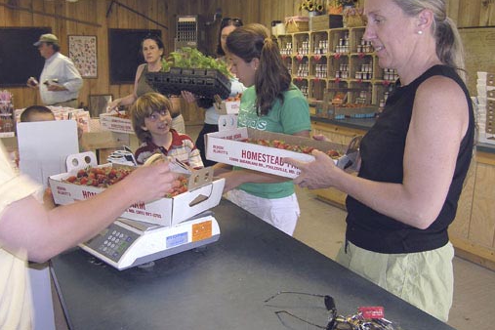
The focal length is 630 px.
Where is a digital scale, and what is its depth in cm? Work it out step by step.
Position in the image: (150, 240)
Edge pixels: (80, 247), (219, 228)
Size in the image = sqrt((219 - 80)^2 + (247 - 228)^2) = 140 px
True size: about 35.3 cm
Depth = focal length * true size / size in the image = 630 * 35.3 / 140 = 158.8 cm
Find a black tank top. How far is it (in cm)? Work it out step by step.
Position in the image: (392, 171)
Edge pixels: (387, 253), (428, 69)
Size in the image = sqrt((428 - 387)^2 + (253 - 69)^2) = 189 px
True size: about 45.7 cm
Depth = focal length * true size / size in the image = 630 * 45.7 / 189 = 152.3 cm
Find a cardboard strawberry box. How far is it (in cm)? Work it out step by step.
Position in the image: (143, 209)
Edge pixels: (51, 189), (215, 205)
Size in the image = sqrt((215 - 51)^2 + (205 - 189)^2) = 165 px
True size: about 42.2 cm
Depth = focal length * true size / size in the image = 630 * 42.2 / 165 = 161.1 cm
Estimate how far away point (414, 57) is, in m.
1.512
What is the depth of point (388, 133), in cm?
153.2
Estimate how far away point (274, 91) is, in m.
2.082
